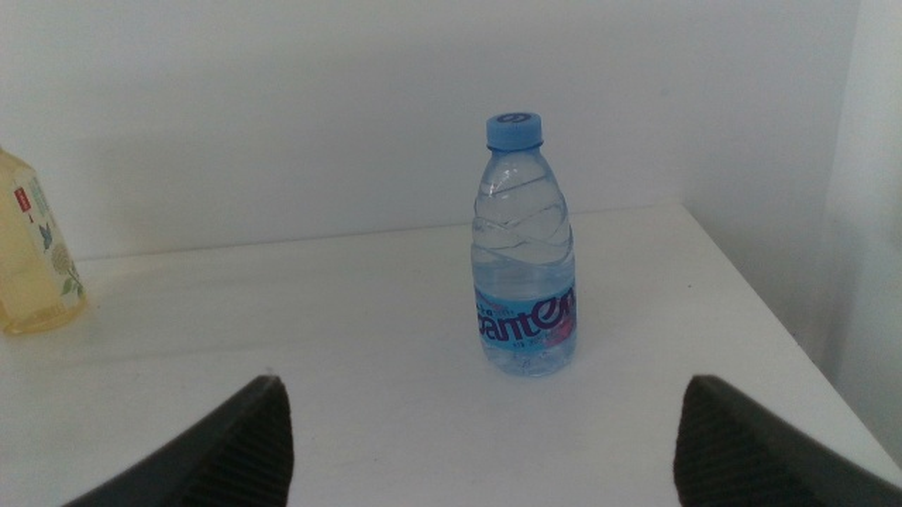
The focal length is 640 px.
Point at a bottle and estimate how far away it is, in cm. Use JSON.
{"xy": [522, 252], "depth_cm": 37.1}
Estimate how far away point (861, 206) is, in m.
0.567
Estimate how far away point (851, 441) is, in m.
0.344
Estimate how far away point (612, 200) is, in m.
0.636
